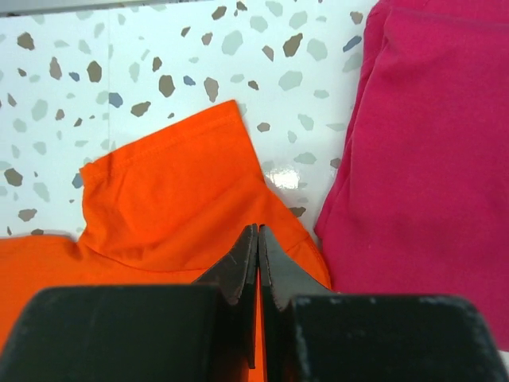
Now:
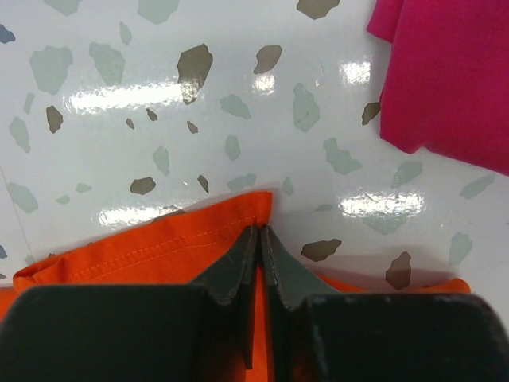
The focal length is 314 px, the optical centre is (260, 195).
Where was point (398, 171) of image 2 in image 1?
hidden
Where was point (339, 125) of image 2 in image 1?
hidden
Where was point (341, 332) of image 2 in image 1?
on the gripper
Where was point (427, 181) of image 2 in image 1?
hidden
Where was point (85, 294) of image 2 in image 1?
on the gripper
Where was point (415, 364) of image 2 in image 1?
on the gripper
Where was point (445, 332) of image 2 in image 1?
on the gripper
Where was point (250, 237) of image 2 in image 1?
on the gripper
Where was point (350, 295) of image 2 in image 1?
on the gripper
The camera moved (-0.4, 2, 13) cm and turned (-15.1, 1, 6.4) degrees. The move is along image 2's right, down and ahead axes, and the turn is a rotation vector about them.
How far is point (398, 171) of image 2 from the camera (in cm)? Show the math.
In image 1: hidden, so can't triangulate
Estimated depth ~ 13.6 cm
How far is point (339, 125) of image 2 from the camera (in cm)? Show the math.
In image 1: hidden, so can't triangulate
Estimated depth ~ 13.3 cm
